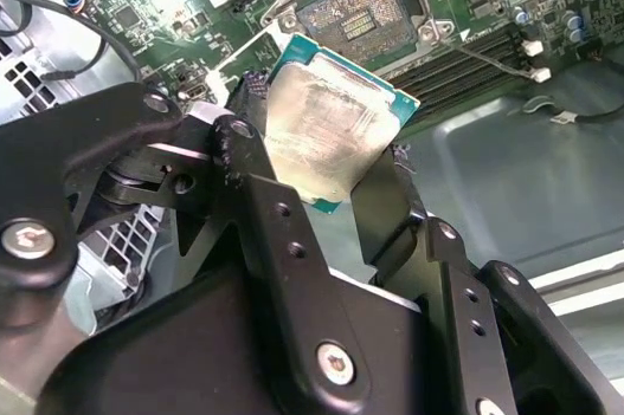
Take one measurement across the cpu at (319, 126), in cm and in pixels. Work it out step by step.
Real span ≈ 4.2 cm
Edges: (266, 95), (377, 159)
Span in pixels = sqrt((377 - 266)^2 + (159 - 95)^2) = 128 px
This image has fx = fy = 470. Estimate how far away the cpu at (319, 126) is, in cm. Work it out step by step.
Depth = focal length * real span / span in pixels = 470 * 4.2 / 128 = 15.4 cm
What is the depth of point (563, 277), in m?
0.20
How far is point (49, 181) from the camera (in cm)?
7.0
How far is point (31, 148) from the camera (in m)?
0.07
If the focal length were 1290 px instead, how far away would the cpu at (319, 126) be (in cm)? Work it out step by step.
Depth = focal length * real span / span in pixels = 1290 * 4.2 / 128 = 42.3 cm
